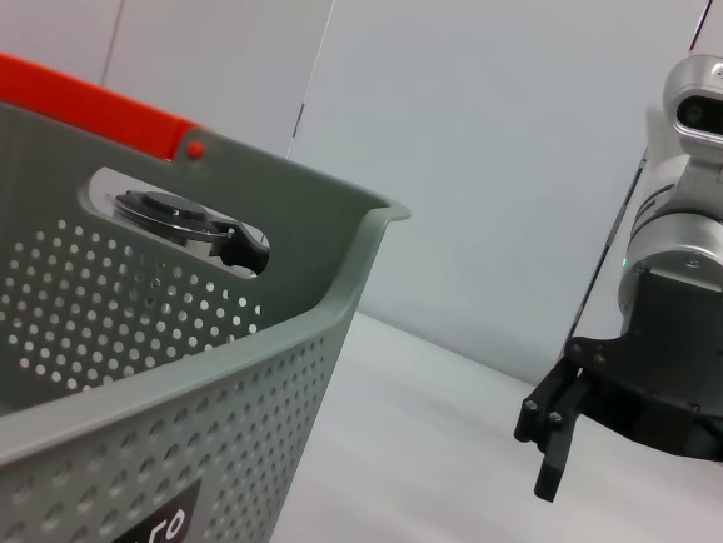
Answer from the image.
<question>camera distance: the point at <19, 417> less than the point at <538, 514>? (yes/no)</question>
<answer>yes</answer>
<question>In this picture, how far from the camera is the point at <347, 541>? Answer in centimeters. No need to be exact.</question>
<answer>That's 42 cm.</answer>
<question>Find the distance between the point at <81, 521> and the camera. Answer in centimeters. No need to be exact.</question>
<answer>About 17 cm from the camera.</answer>
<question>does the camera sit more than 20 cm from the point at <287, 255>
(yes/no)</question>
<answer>yes</answer>
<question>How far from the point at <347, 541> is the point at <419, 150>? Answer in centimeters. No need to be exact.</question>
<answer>Straight line: 53 cm.</answer>
